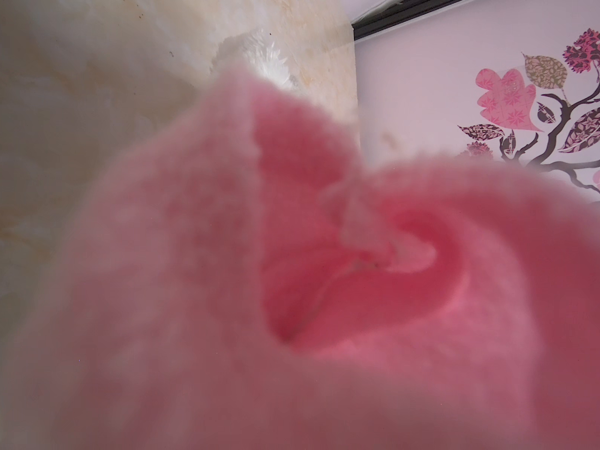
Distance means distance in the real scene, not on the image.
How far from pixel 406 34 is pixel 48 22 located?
2.607 feet

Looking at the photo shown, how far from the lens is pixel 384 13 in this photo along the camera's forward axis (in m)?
0.67

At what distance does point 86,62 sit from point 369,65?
0.75 metres

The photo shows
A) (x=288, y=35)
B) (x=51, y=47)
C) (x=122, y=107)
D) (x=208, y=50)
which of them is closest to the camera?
(x=51, y=47)

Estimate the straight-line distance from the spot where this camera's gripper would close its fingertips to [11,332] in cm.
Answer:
13.2

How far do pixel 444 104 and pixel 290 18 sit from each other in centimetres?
48.6

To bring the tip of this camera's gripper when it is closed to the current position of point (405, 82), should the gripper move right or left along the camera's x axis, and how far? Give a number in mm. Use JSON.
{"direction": "right", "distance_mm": 291}

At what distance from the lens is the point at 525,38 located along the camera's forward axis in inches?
21.77

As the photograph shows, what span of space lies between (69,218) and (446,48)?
82.4cm

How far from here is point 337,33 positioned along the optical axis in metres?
0.54

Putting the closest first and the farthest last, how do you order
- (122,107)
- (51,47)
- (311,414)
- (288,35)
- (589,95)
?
1. (311,414)
2. (51,47)
3. (122,107)
4. (288,35)
5. (589,95)

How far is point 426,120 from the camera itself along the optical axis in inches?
25.97

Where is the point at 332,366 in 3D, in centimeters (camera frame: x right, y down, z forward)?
(1.0, 4.0, 7.9)

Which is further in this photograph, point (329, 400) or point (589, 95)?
point (589, 95)

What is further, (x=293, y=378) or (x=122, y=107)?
(x=122, y=107)

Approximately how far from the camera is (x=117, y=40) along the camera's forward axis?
0.510 feet

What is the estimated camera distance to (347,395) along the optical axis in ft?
0.23

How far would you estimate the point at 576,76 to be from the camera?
51.7 cm

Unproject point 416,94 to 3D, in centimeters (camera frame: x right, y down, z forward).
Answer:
(31.8, -33.4, 66.8)

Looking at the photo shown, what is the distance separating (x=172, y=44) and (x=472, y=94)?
2.294 feet

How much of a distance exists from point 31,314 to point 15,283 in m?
0.01

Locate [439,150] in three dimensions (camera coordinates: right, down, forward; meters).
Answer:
(0.368, -0.185, 0.649)

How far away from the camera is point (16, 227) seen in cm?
11.9

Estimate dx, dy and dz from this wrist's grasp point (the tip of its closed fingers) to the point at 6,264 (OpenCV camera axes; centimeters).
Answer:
(-13.3, -3.1, 2.0)

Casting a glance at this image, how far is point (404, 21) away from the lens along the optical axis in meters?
0.67

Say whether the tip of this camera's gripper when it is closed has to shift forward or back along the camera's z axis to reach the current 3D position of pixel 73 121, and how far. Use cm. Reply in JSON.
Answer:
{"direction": "forward", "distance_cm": 4.1}

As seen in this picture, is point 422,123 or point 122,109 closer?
point 122,109
